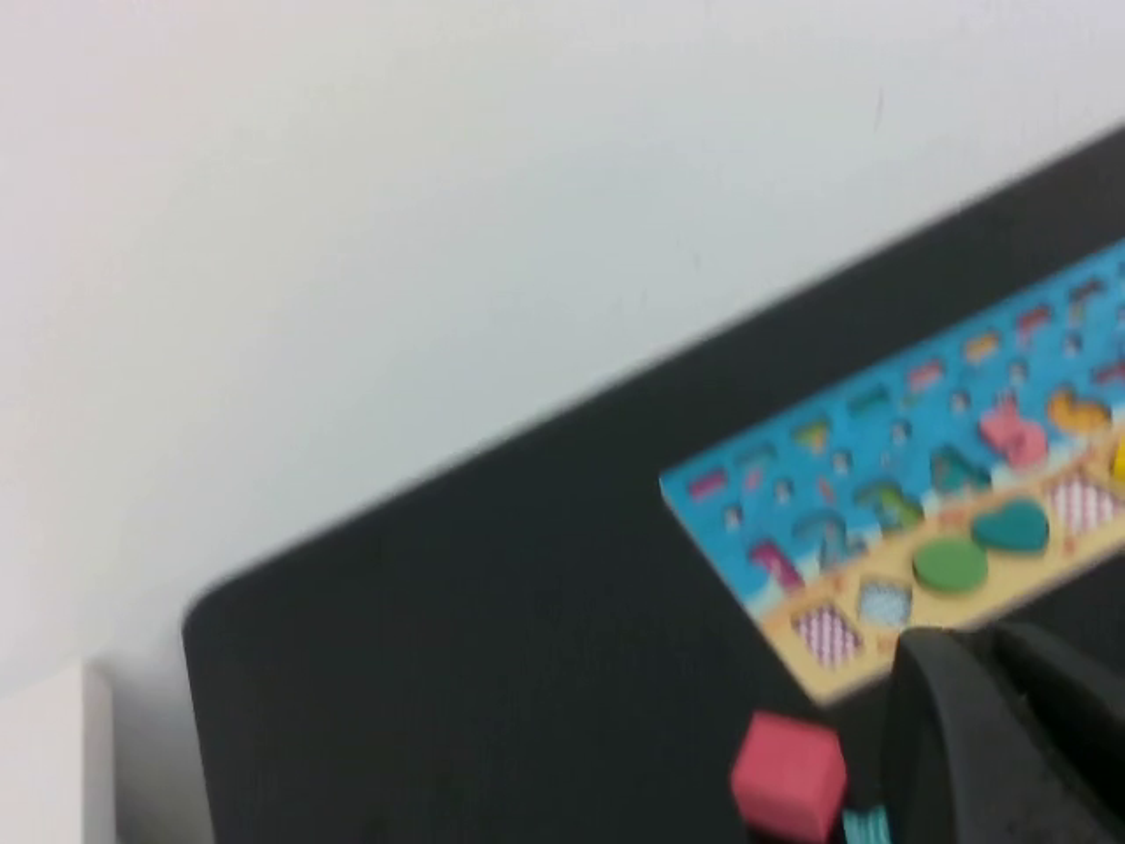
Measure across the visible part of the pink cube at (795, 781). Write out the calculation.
Actual size ≈ 4.5 cm
Endpoints: (735, 761), (842, 797)
Size in pixels = sqrt((842 - 735)^2 + (797 - 761)^2) = 113 px
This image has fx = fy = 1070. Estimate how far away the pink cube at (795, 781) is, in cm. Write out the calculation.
Distance from the camera = focal length * actual size / size in pixels = 1070 * 4.5 / 113 = 42.6 cm
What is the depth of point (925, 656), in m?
0.10
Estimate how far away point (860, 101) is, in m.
0.65
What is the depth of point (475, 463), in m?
0.68
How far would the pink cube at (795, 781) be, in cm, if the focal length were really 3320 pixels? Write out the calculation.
Distance from the camera = focal length * actual size / size in pixels = 3320 * 4.5 / 113 = 132.2 cm
